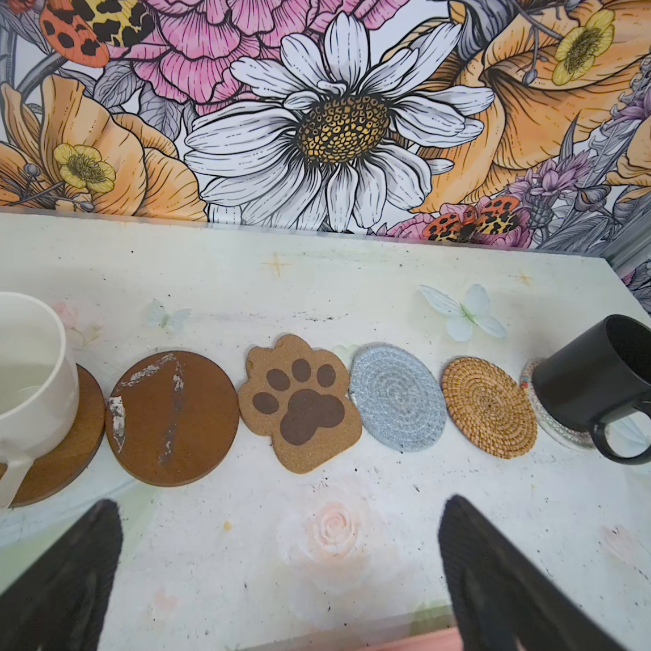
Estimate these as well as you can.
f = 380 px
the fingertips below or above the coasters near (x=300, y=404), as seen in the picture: below
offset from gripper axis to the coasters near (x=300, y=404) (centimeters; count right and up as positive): 2.0, -15.2
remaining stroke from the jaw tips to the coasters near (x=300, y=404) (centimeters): 22.2
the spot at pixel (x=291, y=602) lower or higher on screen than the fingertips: lower
